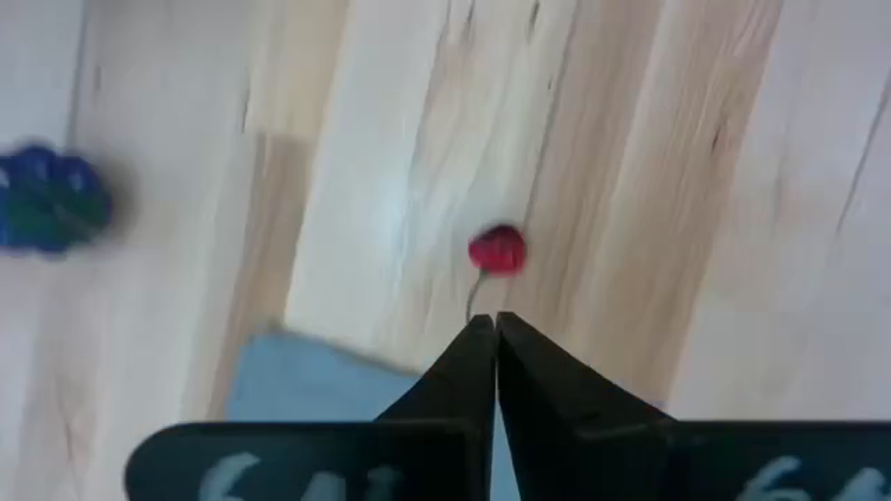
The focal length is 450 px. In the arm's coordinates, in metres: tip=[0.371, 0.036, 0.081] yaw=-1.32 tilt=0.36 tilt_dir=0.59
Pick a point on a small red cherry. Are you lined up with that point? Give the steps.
Small red cherry: pixel (496, 251)
Spot straight below the gripper: (499, 296)
Gap right in the picture: about -0.001 m
Gap up in the picture: about 0.020 m
Picture right, in the arm's axes = (cos(yaw), sin(yaw)) = (cos(-1.32), sin(-1.32)) = (0.248, -0.969)
Picture up, in the arm's axes = (-sin(yaw), cos(yaw)) = (0.969, 0.248)
Move = gap right * picture right + gap up * picture up = -0.001 * (0.248, -0.969) + 0.020 * (0.969, 0.248) = (0.019, 0.006) m
Target = tip + move = (0.371, 0.036) + (0.019, 0.006) = (0.390, 0.042) m
Distance to move = sqrt(0.019^2 + 0.006^2) = 0.01992 m
Lined up (within 0.02 m)? 0.01992 < 0.02, so yes
